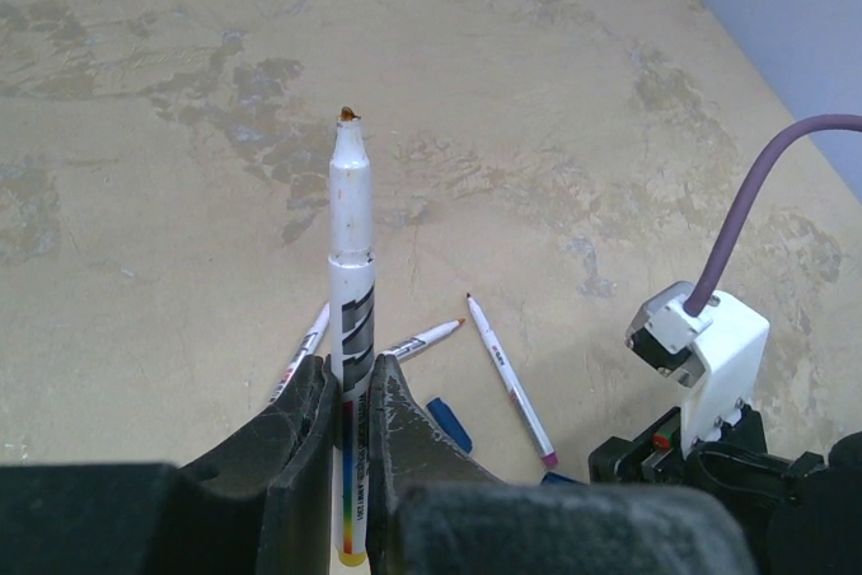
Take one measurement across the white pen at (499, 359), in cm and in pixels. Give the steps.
Physical span ≈ 13.3 cm
Edges: (466, 294), (554, 466)
Span in pixels = √((554 - 466)² + (466 - 294)²) = 193 px
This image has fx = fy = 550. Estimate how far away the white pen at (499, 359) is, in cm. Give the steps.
Distance = focal length × physical span / span in pixels = 550 × 13.3 / 193 = 37.9 cm
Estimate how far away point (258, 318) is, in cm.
37.1
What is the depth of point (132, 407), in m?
0.332
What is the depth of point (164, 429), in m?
0.331
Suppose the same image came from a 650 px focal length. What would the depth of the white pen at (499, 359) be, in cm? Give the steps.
Distance = focal length × physical span / span in pixels = 650 × 13.3 / 193 = 44.8 cm
